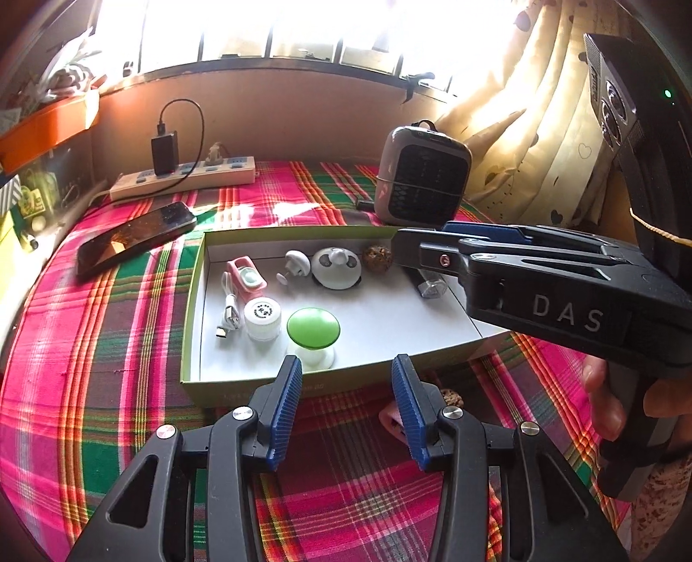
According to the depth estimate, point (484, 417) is 6.6 inches from the camera.
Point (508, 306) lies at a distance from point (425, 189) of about 11.0 inches.
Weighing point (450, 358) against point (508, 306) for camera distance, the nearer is point (508, 306).
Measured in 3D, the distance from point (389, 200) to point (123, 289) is 12.2 inches.
